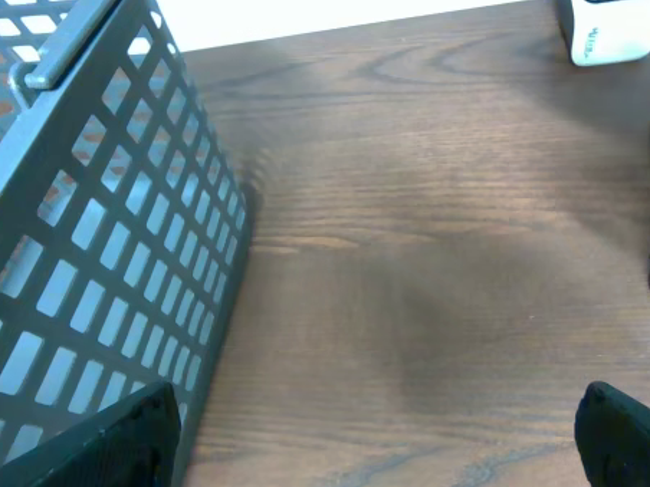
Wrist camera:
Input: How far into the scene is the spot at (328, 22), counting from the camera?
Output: roughly 0.627 m
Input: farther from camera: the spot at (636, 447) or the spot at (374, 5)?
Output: the spot at (374, 5)
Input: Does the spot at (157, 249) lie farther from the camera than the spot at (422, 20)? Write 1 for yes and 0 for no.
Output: 0
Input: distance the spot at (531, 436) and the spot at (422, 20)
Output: roughly 0.507 m
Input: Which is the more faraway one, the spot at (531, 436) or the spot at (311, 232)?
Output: the spot at (311, 232)
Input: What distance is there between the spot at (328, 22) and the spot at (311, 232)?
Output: roughly 0.326 m
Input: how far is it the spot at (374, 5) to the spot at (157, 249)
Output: roughly 0.460 m
